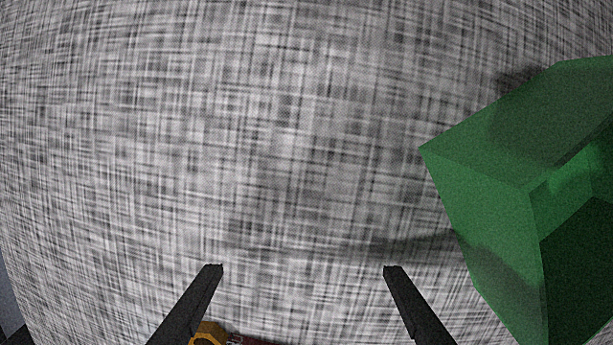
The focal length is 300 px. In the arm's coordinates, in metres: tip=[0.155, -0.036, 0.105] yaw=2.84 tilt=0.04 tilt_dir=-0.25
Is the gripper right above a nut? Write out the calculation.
Nut: at (209, 333)
Spot straight below the gripper: (304, 255)
Error right in the image: about -0.047 m
Error up in the image: about -0.044 m
Image right, in the arm's axes = (cos(yaw), sin(yaw)) = (cos(2.84), sin(2.84)) = (-0.955, 0.297)
Image up, in the arm's axes = (-sin(yaw), cos(yaw)) = (-0.297, -0.955)
Move = error right * image right + error up * image up = -0.047 * (-0.955, 0.297) + (-0.044) * (-0.297, -0.955) = (0.058, 0.028) m
Goal = tip + move = (0.155, -0.036) + (0.058, 0.028) = (0.213, -0.008) m
Length of the move = sqrt(0.058^2 + 0.028^2) = 0.064 m
Lined up (within 0.02 m)? 0.064 >= 0.02, so no
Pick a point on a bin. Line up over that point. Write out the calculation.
Bin: at (565, 206)
Spot straight below the gripper: (304, 255)
Error right in the image: about 0.139 m
Error up in the image: about 0.022 m
Image right, in the arm's axes = (cos(yaw), sin(yaw)) = (cos(2.84), sin(2.84)) = (-0.955, 0.297)
Image up, in the arm's axes = (-sin(yaw), cos(yaw)) = (-0.297, -0.955)
Move = error right * image right + error up * image up = 0.139 * (-0.955, 0.297) + 0.022 * (-0.297, -0.955) = (-0.139, 0.020) m
Goal = tip + move = (0.155, -0.036) + (-0.139, 0.020) = (0.016, -0.016) m
Length of the move = sqrt((-0.139)^2 + 0.020^2) = 0.140 m
Lined up to begin with (within 0.02 m)? 0.140 >= 0.02, so no
